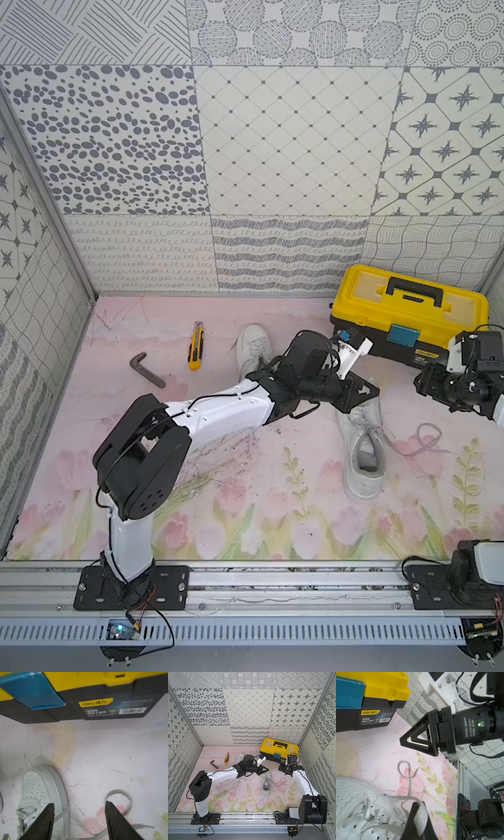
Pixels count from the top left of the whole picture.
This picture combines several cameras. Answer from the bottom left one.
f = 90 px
How far do the arm's fingertips sit from the toolbox near (91,681), in m?
~0.119m
